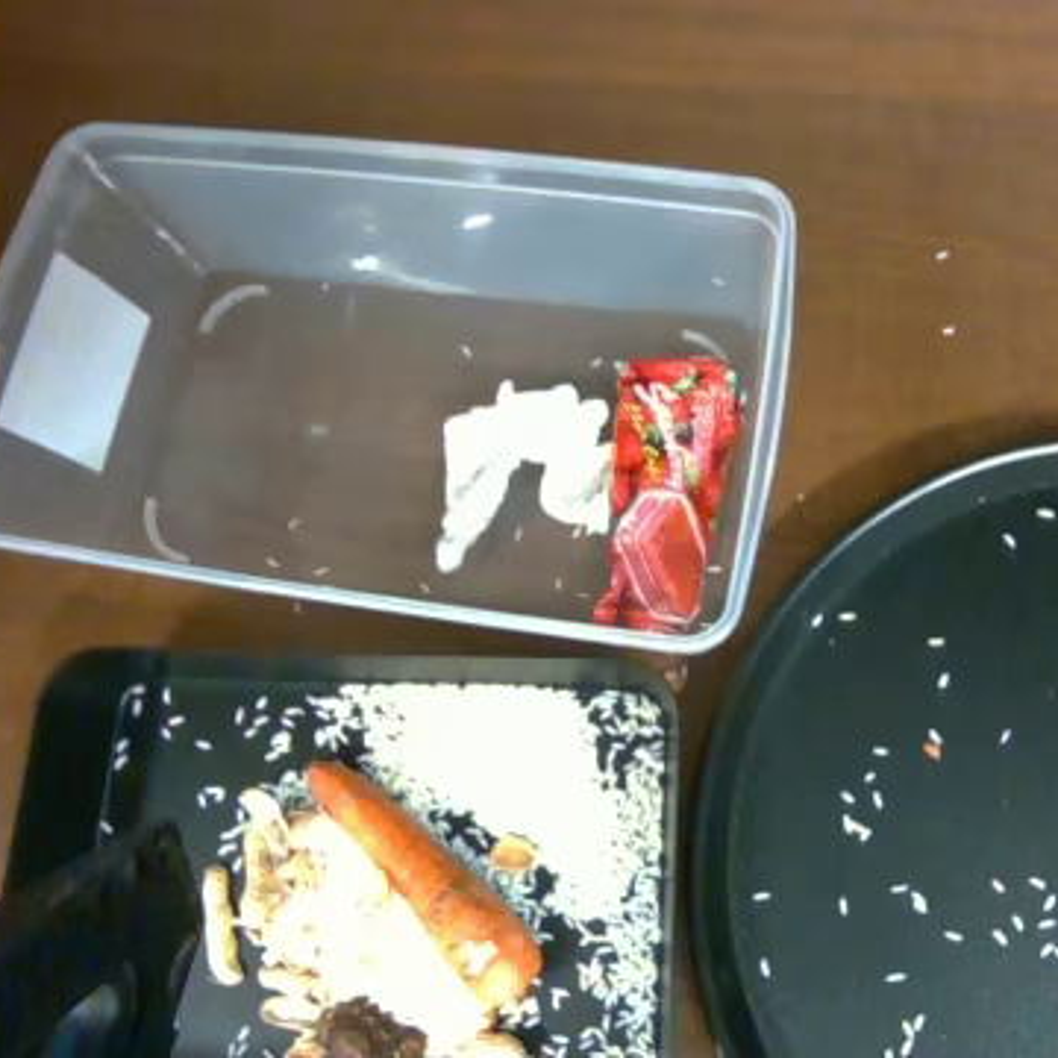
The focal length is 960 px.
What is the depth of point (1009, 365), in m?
0.443
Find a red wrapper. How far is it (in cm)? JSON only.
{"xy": [671, 486], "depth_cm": 42.2}
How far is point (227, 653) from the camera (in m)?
0.417
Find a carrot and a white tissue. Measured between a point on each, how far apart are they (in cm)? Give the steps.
Carrot: at (424, 883), depth ≈ 37.9 cm
White tissue: at (524, 430), depth ≈ 45.2 cm
Difference across the image ≈ 19.0 cm
Depth difference = 45.2 − 37.9 = 7.3 cm
Distance = √(difference across the image² + depth difference²) = √(19.0² + 7.3²) = 20.4 cm
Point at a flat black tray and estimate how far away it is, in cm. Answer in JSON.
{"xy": [107, 736], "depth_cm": 42.4}
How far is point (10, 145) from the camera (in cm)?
52.7
